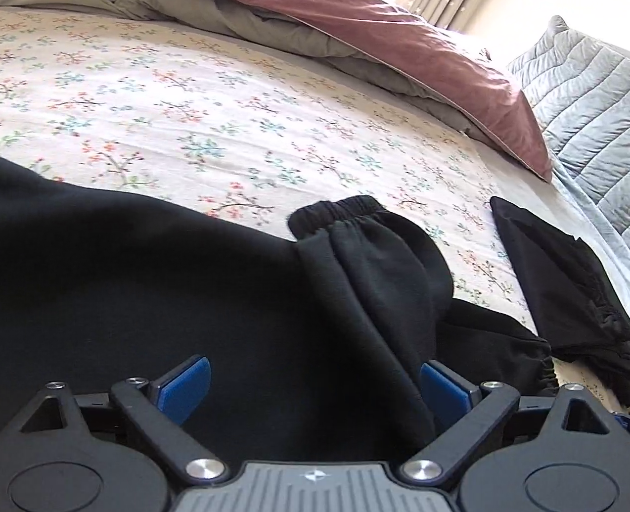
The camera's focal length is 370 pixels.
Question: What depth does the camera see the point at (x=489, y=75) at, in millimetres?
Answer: approximately 800 mm

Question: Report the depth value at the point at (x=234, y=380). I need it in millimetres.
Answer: approximately 178 mm

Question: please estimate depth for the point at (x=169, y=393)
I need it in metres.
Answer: approximately 0.102 m

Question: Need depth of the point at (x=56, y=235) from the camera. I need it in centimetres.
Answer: approximately 16.7 cm

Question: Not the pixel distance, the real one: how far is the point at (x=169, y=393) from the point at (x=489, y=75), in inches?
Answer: approximately 39.3 in

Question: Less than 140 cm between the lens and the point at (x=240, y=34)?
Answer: yep

